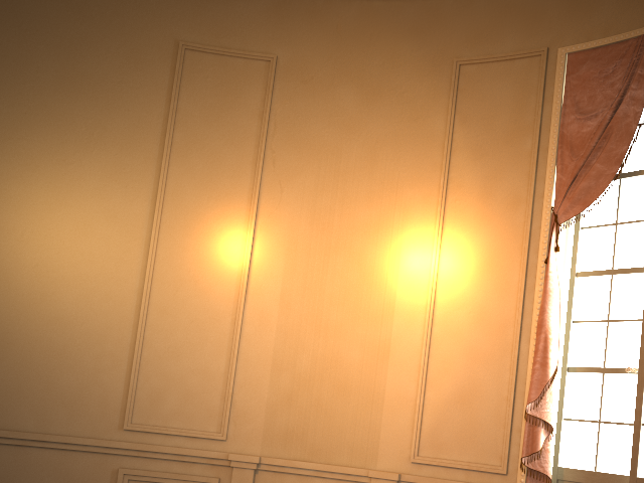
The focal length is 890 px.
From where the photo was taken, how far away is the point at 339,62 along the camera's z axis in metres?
6.69

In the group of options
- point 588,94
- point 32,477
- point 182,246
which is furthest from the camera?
point 182,246

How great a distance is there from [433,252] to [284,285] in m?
1.10

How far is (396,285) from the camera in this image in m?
6.15

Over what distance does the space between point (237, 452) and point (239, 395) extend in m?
0.39

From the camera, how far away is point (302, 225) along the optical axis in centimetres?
647

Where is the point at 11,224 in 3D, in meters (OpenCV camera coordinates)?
(-2.08, -0.10, 6.31)

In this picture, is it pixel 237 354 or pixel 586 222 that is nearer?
pixel 586 222

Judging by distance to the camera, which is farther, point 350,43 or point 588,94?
point 350,43

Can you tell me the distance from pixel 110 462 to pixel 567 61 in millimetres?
4087

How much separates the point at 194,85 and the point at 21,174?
136 centimetres

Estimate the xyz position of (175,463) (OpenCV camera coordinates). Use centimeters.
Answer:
(-102, 154, 622)

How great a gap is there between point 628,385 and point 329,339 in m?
2.09

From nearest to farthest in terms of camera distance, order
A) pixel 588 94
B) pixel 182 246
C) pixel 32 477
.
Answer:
pixel 588 94, pixel 32 477, pixel 182 246

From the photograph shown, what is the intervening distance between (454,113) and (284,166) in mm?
1286

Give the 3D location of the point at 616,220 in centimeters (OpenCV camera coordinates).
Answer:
(185, -14, 552)

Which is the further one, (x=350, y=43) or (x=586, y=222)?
(x=350, y=43)

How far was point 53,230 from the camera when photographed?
6.40m

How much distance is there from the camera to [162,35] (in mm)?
6797

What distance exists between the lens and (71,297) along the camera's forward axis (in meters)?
6.35

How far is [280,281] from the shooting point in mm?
6417

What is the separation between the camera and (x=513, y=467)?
5.38m

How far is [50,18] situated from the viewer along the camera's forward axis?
662cm
